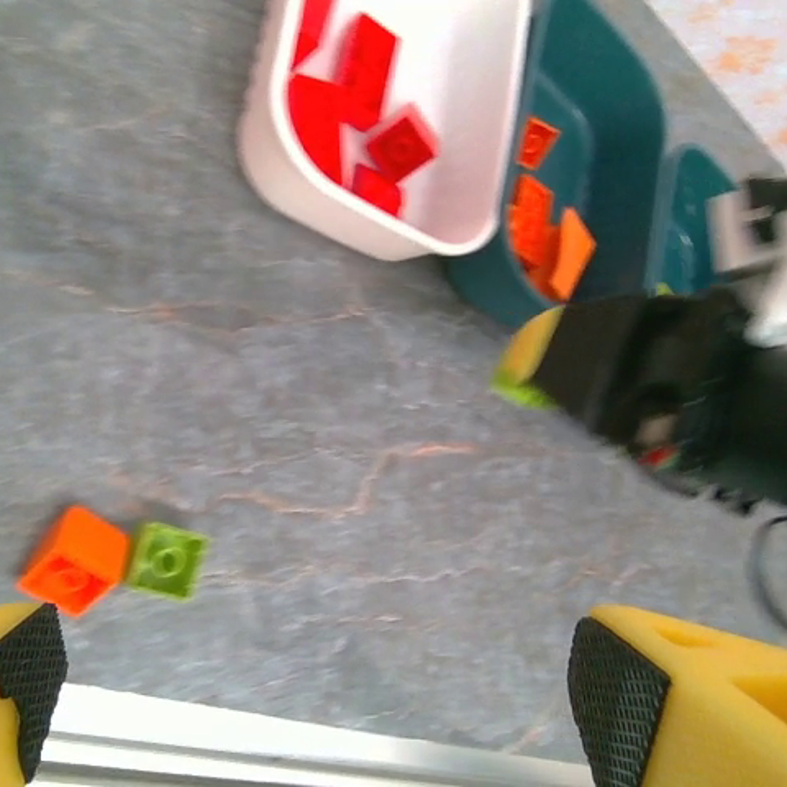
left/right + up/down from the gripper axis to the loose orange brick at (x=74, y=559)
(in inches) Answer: left 4.1 inches and down 4.4 inches
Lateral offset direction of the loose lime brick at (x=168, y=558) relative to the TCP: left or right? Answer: left
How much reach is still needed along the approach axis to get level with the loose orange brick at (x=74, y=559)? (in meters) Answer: 0.146 meters
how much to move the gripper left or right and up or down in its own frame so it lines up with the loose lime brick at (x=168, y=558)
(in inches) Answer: left 2.8 inches and down 5.2 inches
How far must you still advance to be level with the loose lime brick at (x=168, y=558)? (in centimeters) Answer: 17.4 centimeters
